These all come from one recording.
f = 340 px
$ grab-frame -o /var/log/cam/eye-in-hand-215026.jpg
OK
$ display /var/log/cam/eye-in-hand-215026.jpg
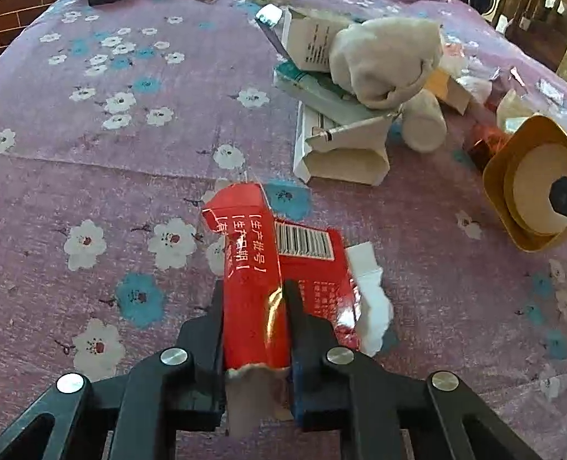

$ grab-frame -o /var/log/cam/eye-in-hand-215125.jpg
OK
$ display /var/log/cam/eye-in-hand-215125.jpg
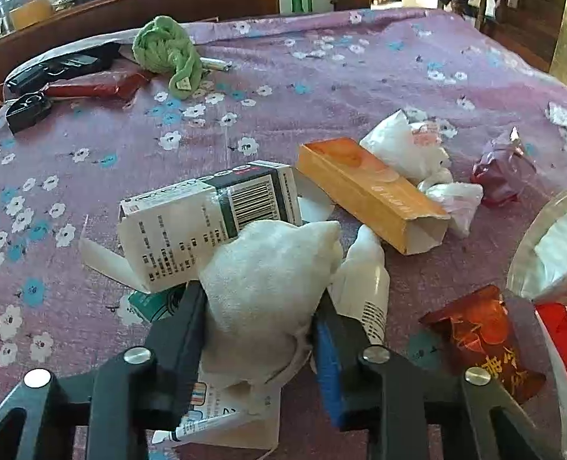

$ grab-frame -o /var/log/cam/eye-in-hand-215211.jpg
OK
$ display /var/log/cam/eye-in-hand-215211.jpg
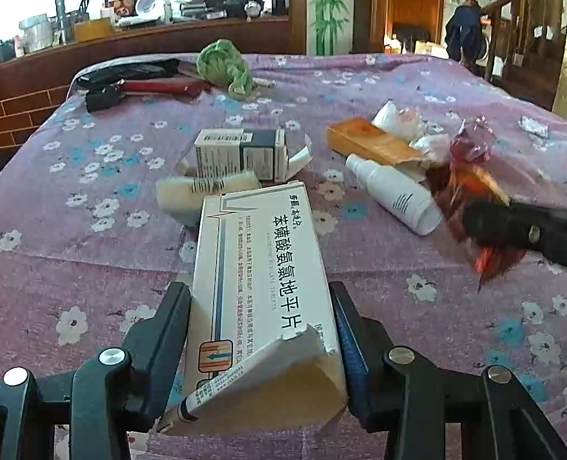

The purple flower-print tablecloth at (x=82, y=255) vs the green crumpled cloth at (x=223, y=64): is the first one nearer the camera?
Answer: Yes.
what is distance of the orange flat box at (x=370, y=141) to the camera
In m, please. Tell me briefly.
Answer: Approximately 0.305 m.
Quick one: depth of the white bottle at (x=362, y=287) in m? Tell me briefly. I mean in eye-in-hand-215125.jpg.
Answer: 0.156 m or so.
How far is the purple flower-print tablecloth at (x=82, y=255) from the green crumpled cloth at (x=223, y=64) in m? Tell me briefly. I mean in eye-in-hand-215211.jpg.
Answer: 0.410 m or so.
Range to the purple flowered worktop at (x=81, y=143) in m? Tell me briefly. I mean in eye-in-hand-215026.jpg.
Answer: Roughly 0.177 m from the viewpoint.
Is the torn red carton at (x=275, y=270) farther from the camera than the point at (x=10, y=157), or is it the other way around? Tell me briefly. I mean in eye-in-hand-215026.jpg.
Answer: That would be the point at (x=10, y=157).
